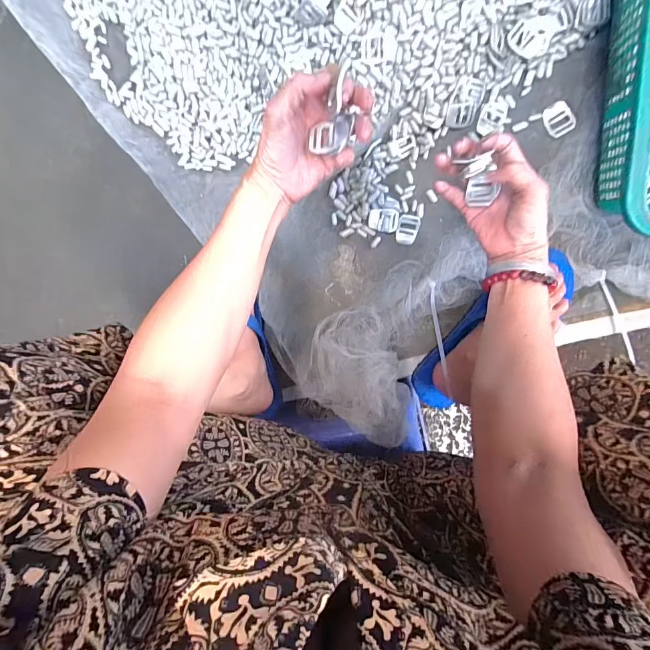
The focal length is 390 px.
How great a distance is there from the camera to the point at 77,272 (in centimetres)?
62.3

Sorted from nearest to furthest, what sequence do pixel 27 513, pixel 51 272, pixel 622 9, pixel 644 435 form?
pixel 27 513, pixel 644 435, pixel 622 9, pixel 51 272

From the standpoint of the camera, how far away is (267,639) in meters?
0.150

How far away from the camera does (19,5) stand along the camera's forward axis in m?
0.503

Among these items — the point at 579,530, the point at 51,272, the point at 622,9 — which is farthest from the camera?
the point at 51,272

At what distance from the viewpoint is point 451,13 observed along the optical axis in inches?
16.93

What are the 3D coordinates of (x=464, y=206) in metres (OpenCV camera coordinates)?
(0.147, -0.126, 0.414)

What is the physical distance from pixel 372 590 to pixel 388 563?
31mm

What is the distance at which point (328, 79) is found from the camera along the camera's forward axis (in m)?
0.315

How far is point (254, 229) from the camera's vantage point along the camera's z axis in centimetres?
35.5

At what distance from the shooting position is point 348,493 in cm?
39.4

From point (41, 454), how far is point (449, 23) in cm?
56.3

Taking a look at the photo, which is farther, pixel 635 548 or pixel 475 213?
pixel 475 213

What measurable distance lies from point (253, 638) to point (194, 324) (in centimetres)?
22.4

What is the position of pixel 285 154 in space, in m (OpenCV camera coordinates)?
(-0.035, -0.149, 0.343)

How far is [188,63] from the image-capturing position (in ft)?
1.655

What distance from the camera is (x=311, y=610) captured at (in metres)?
0.158

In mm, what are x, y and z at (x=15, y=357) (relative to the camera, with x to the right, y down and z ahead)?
(-230, 24, 292)

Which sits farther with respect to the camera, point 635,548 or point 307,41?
point 307,41

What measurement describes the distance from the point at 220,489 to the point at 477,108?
0.518 m

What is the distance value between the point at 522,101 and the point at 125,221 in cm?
57.3

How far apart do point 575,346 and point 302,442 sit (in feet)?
1.652

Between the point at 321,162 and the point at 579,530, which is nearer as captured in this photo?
the point at 579,530
